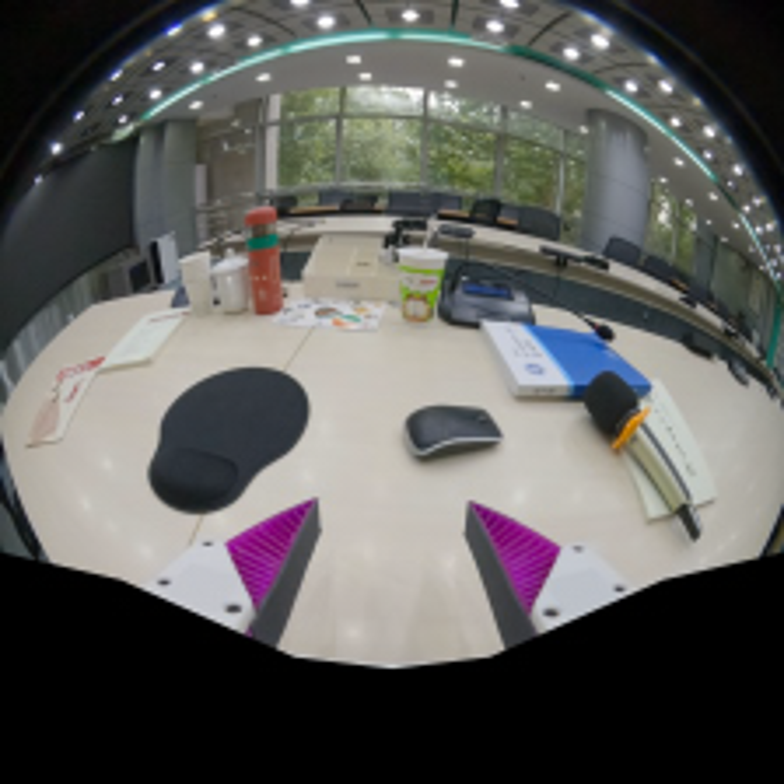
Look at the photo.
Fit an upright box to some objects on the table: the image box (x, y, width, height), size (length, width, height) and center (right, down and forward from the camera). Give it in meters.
- black computer mouse: [402, 406, 102, 52]; [0.106, 0.052, 0.025]; [0.065, 0.045, 0.327] m

